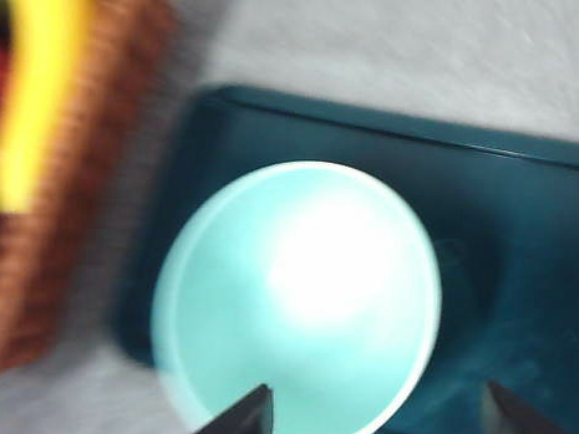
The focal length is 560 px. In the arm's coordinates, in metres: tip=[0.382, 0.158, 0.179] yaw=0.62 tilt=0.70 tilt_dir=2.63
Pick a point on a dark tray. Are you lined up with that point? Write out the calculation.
Dark tray: at (557, 236)
Where the gripper would land if it went straight down: (480, 408)
Error right in the image ≈ 0.037 m
Error up in the image ≈ 0.077 m
Image right, in the arm's axes = (cos(yaw), sin(yaw)) = (cos(0.62), sin(0.62)) = (0.814, 0.581)
Image up, in the arm's axes = (-sin(yaw), cos(yaw)) = (-0.581, 0.814)
Move = error right × image right + error up × image up = 0.037 × (0.814, 0.581) + 0.077 × (-0.581, 0.814) = (-0.015, 0.084) m
New position = tip + move = (0.382, 0.158) + (-0.015, 0.084) = (0.367, 0.242) m
Length of the move = √((-0.015)² + 0.084²) = 0.085 m
Lined up (within 0.02 m)? 0.085 ≥ 0.02, so no
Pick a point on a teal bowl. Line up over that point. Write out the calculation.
Teal bowl: at (299, 280)
Where the gripper would land if it went straight down: (480, 408)
Error right in the image ≈ -0.088 m
Error up in the image ≈ 0.061 m
Image right, in the arm's axes = (cos(yaw), sin(yaw)) = (cos(0.62), sin(0.62)) = (0.814, 0.581)
Image up, in the arm's axes = (-sin(yaw), cos(yaw)) = (-0.581, 0.814)
Move = error right × image right + error up × image up = -0.088 × (0.814, 0.581) + 0.061 × (-0.581, 0.814) = (-0.107, -0.001) m
New position = tip + move = (0.382, 0.158) + (-0.107, -0.001) = (0.275, 0.157) m
Length of the move = √((-0.107)² + (-0.001)²) = 0.107 m
Lined up already (within 0.02 m)? 0.107 ≥ 0.02, so no
